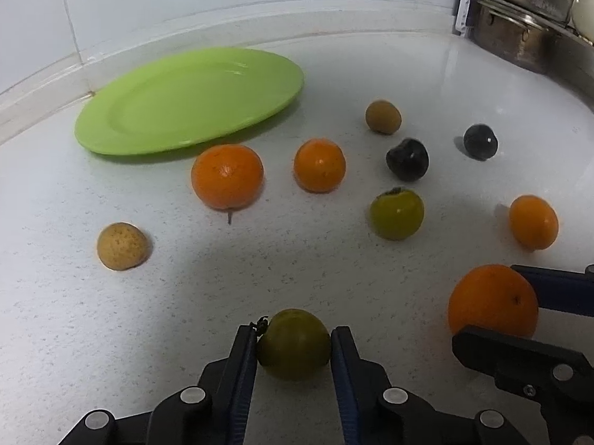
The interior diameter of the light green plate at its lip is 190 mm.
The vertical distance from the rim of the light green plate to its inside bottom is 15 mm.
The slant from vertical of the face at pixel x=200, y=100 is 90°.
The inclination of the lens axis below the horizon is 48°.
